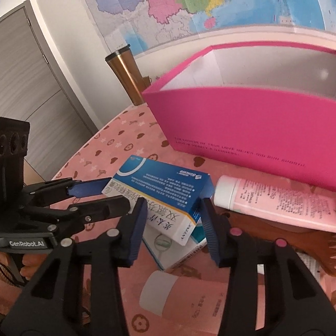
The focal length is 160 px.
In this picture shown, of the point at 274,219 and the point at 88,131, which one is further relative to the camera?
the point at 88,131

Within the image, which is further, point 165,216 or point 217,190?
point 217,190

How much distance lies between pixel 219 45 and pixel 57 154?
1408 mm

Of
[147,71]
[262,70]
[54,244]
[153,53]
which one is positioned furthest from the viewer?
[147,71]

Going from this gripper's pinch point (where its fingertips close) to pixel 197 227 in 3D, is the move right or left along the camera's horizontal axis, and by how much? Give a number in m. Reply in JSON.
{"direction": "right", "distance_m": 0.023}

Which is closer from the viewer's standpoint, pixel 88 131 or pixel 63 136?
pixel 63 136

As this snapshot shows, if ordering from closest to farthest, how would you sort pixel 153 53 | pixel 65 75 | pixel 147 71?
pixel 153 53 → pixel 147 71 → pixel 65 75

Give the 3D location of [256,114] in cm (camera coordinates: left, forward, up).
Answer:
(-7.5, 11.5, 4.5)

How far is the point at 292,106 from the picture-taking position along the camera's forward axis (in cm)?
8.5

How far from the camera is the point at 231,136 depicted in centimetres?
15.6

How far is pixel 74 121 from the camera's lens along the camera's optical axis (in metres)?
1.174

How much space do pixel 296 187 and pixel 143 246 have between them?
0.186m

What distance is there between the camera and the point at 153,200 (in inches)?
5.25

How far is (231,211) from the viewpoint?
0.140 metres

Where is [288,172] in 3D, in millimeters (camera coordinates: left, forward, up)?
(-131, 137, -6)

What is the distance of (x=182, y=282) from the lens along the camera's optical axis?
103 mm

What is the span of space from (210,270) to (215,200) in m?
0.069

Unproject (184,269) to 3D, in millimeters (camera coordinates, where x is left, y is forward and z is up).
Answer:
(-15, 132, -99)

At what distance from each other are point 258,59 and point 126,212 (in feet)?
1.175

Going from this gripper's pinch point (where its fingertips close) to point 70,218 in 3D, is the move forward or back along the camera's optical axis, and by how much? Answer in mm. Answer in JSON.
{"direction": "back", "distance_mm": 34}

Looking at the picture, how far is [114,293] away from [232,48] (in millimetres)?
395

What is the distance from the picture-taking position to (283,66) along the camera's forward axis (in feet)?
0.678

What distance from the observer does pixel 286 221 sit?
4.06 inches

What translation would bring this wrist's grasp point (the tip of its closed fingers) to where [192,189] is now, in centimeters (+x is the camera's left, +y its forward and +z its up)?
(-1.4, -0.7, 1.5)

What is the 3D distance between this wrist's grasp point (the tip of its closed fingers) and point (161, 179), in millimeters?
28

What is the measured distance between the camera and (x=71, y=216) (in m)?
0.097

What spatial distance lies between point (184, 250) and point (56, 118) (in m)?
1.412
